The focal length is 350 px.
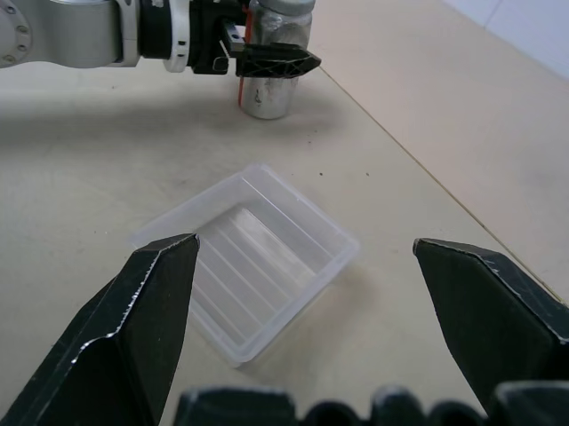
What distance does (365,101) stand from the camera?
384 millimetres

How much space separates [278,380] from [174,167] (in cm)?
17.4

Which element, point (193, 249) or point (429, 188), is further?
point (429, 188)

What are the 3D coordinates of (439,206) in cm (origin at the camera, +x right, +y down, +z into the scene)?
(14.0, -0.5, 30.5)

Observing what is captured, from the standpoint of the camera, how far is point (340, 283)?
23.8 cm

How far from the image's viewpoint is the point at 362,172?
12.34 inches

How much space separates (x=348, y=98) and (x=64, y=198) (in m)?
0.289

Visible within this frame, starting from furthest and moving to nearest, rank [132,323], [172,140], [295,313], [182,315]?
[172,140] > [295,313] > [182,315] > [132,323]

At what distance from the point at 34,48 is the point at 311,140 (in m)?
0.221

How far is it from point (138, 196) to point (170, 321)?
0.196 m

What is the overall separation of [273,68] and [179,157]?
0.105 meters

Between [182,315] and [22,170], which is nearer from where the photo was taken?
[182,315]

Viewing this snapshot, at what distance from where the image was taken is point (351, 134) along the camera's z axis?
0.345 m

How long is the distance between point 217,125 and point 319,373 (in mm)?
219

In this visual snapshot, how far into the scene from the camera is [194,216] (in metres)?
0.245

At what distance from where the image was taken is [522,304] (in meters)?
0.063

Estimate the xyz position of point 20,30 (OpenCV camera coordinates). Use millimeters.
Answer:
(-166, -117, 223)

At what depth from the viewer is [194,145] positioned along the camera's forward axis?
0.963ft

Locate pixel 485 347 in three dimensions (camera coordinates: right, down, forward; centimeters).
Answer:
(4.3, 2.8, 7.2)

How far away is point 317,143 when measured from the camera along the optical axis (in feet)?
1.069

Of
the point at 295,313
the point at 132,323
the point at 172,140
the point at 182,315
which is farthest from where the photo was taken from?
the point at 172,140

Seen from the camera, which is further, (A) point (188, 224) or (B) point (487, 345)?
(A) point (188, 224)

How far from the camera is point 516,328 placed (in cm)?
6.4
